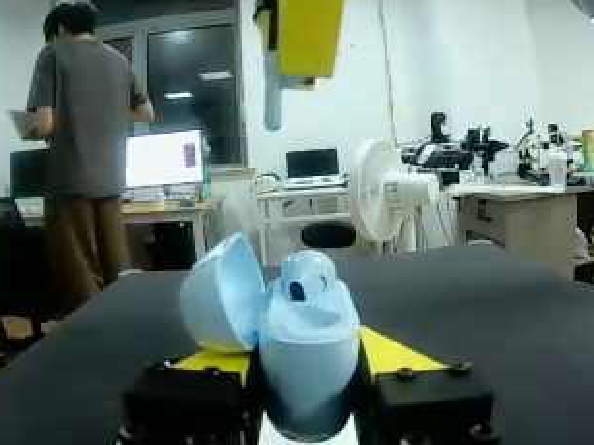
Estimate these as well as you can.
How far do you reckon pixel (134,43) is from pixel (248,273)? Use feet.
10.5 feet

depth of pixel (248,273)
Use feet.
0.4 feet

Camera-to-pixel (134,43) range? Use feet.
8.9 feet

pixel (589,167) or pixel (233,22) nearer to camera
pixel (589,167)

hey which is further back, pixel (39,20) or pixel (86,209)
pixel (39,20)

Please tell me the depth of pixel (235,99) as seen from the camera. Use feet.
9.1 feet

